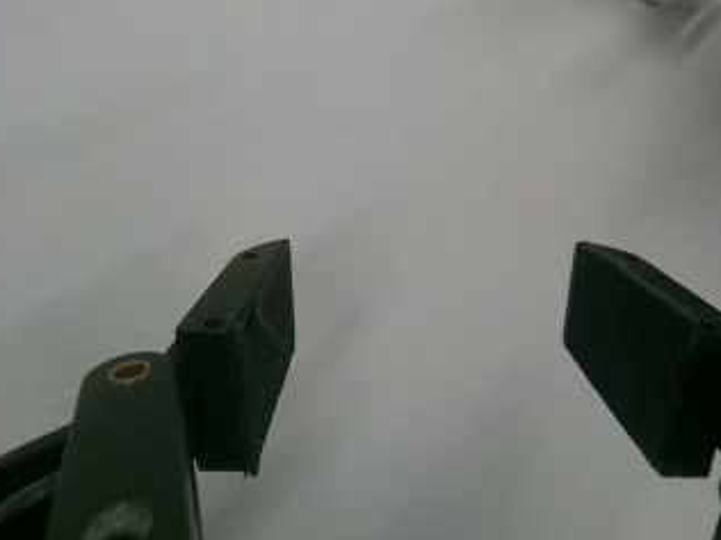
(1) Is the distance from the camera to the surface at (270, 516) greater than the distance to the surface at (544, 176)?
Solution: no
(2) Distance of the surface at (484, 235) from the lens, in cm? Number only.
Solution: 20.0
(3) checking depth order, the surface at (674, 178) or the surface at (343, 377) nearer the camera?
Solution: surface at (343, 377)
(4) How far away from the viewer does the surface at (407, 320) sit, in cm? Number only.
Solution: 17.4
(5) How far back from the lens is the surface at (23, 331), in cm? Number only.
Solution: 13.7
